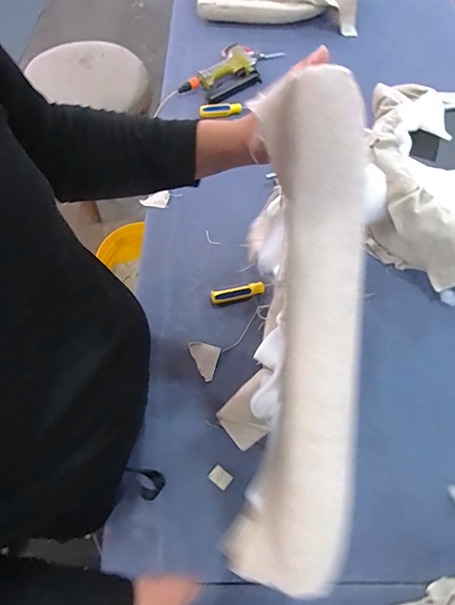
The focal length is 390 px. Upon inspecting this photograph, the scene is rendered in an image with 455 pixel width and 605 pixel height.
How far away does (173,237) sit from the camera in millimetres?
886

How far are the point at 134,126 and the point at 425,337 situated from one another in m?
0.678

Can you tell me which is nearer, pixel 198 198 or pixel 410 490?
pixel 410 490

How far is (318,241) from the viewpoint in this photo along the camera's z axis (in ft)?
1.021

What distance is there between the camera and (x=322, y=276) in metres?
0.316

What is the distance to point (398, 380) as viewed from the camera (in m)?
0.754

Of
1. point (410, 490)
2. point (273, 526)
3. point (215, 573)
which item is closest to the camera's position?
point (273, 526)

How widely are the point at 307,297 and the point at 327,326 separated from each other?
3.0 cm

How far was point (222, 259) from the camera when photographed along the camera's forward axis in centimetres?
86.0

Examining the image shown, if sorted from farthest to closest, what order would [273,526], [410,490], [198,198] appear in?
[198,198] > [410,490] > [273,526]

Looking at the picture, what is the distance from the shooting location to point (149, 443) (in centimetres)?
67.3

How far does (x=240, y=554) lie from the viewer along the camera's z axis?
0.368m

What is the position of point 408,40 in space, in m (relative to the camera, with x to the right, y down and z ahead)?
(0.670, -0.968, 1.441)

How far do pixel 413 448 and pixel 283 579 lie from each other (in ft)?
1.477

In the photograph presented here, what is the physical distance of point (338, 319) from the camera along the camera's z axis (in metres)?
0.325

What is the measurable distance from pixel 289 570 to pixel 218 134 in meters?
0.437

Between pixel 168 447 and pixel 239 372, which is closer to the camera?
pixel 168 447

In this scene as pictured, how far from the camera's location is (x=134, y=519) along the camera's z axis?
623 mm

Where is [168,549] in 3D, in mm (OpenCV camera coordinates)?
(-93, 390, 612)

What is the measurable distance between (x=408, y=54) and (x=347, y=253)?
5.021 ft

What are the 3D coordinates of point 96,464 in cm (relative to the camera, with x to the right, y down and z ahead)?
(-13.9, 17.2, 41.2)

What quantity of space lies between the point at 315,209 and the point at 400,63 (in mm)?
1529

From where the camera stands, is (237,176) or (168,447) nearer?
(168,447)
